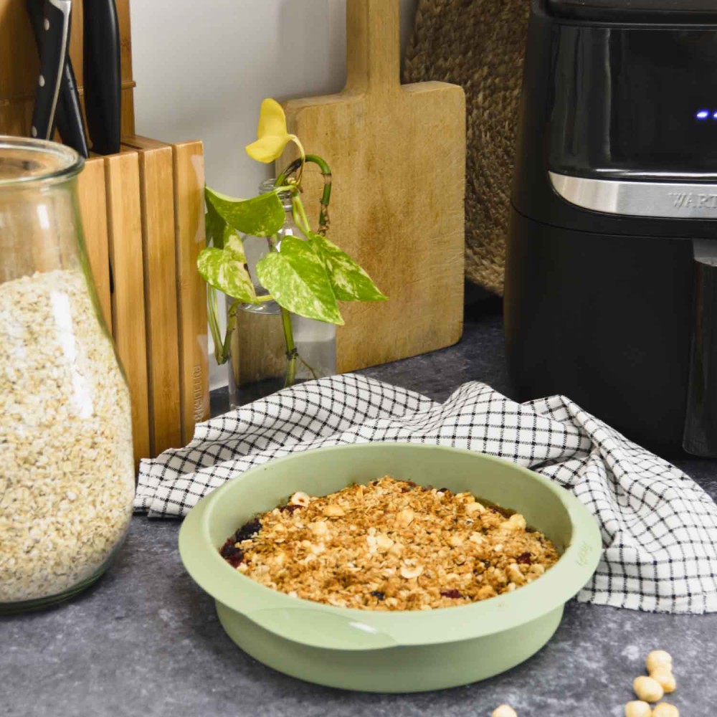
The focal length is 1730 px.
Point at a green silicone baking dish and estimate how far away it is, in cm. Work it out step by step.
Position in the image: (388, 632)
Edges: (191, 575), (589, 575)
Apparent span = 589 - 191 = 398 px
True span ≈ 23.1 cm
Distance = focal length · true span / apparent span = 1730 · 23.1 / 398 = 100.4 cm
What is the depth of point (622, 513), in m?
1.155
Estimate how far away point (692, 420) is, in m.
1.220
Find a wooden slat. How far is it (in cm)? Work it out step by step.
Position in the image: (159, 292)
Edges: (150, 139), (168, 447)
Apparent span = √((168 - 150)² + (447 - 139)²) = 309 px
True span ≈ 21.5 cm
Distance = focal length · true span / apparent span = 1730 · 21.5 / 309 = 120.4 cm
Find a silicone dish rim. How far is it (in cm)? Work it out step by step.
Position in the image: (386, 620)
Edges: (188, 571), (586, 580)
Apparent span = √((586 - 188)² + (580 - 571)²) = 398 px
True span ≈ 22.6 cm
Distance = focal length · true span / apparent span = 1730 · 22.6 / 398 = 98.2 cm
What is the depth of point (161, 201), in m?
1.182
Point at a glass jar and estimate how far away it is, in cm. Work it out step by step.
Position in the image: (269, 334)
Edges: (272, 179), (272, 392)
Apparent span = 392 - 179 = 213 px
True span ≈ 16.2 cm
Distance = focal length · true span / apparent span = 1730 · 16.2 / 213 = 131.6 cm
